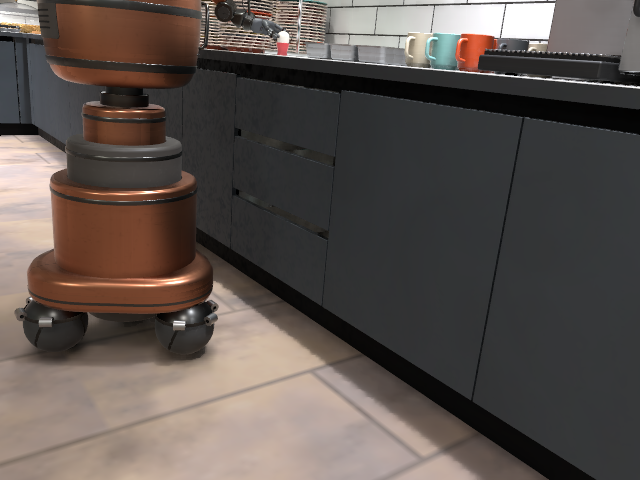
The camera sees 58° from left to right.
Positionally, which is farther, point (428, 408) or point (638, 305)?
point (428, 408)

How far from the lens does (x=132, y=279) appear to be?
153.8 cm

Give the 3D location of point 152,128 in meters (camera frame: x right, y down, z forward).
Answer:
(-0.446, -0.297, 1.547)

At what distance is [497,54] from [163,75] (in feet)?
2.632

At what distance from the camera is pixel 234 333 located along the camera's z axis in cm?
184.8

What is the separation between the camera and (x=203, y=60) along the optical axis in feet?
7.822

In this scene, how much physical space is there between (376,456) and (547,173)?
72.6cm

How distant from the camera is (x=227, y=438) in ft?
4.416

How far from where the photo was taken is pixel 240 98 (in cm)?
208.7

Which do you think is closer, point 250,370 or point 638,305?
point 638,305

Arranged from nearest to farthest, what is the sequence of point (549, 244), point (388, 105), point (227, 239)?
1. point (549, 244)
2. point (388, 105)
3. point (227, 239)

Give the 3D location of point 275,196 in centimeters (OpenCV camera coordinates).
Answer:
(-15.1, -14.8, 197.3)

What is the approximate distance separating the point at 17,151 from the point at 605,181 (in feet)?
14.360

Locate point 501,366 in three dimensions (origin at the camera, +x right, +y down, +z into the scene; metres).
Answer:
(0.404, 0.282, 1.293)

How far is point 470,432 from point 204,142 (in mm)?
1525

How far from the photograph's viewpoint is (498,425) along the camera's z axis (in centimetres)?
139.4

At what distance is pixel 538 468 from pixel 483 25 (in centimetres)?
134.8

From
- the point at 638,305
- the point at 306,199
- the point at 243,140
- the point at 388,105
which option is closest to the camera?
the point at 638,305

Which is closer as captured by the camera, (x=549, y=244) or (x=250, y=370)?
(x=549, y=244)

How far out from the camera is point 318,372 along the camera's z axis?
1.661 meters

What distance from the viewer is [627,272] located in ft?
3.424

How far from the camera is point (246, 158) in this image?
6.897ft

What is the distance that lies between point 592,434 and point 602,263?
341mm
